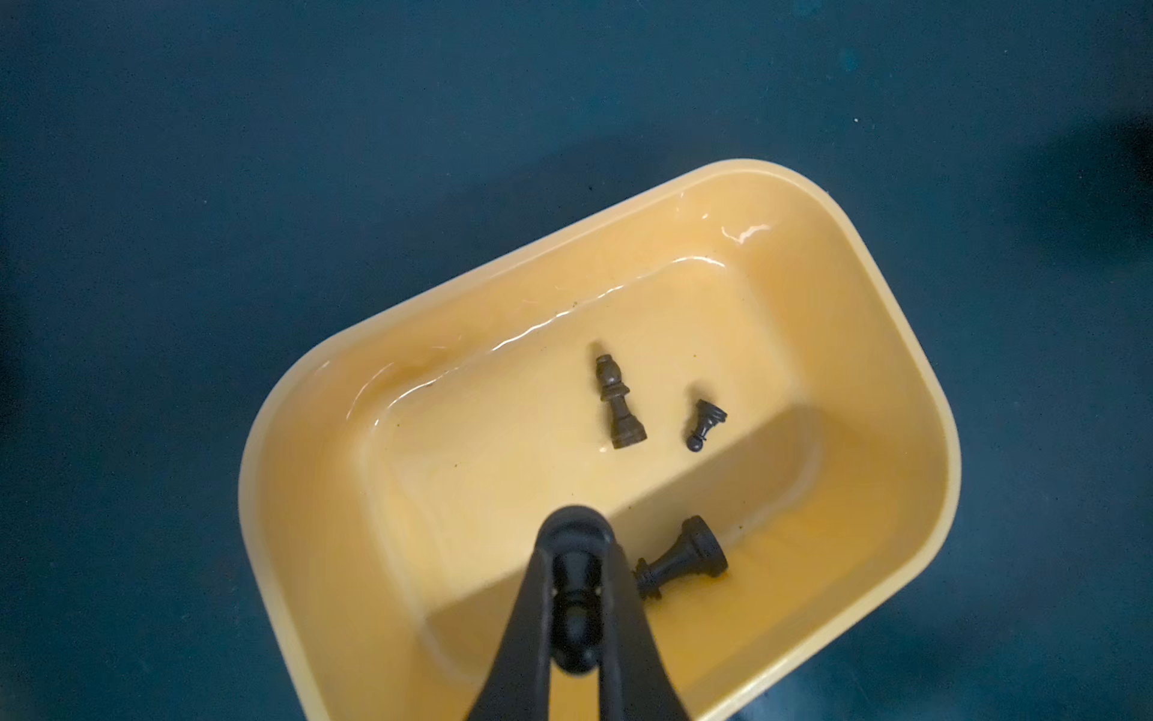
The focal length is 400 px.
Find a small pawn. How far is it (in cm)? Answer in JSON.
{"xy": [704, 425], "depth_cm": 19.7}
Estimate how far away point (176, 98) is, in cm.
20.6
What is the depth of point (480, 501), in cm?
19.1
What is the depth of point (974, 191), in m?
0.244
